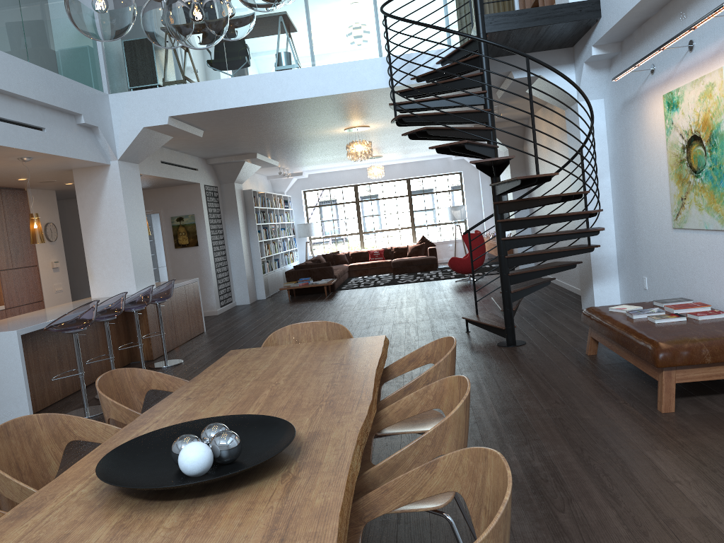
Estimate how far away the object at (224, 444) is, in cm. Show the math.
Opposite edges: (226, 430), (226, 464)
True size ≈ 10.3 cm
Size in the image = 464 - 430 = 34 px
Focal length ≈ 630 px
Distance from the camera = focal length * true size / size in the image = 630 * 10.3 / 34 = 190.9 cm
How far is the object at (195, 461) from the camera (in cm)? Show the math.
Opposite edges: (195, 441), (195, 477)
True size ≈ 10.4 cm
Size in the image = 477 - 441 = 36 px
Distance from the camera = focal length * true size / size in the image = 630 * 10.4 / 36 = 182.0 cm
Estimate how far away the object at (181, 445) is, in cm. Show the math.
Opposite edges: (173, 459), (198, 436)
True size ≈ 10.4 cm
Size in the image = sqrt((198 - 173)^2 + (459 - 436)^2) = 34 px
Distance from the camera = focal length * true size / size in the image = 630 * 10.4 / 34 = 192.7 cm
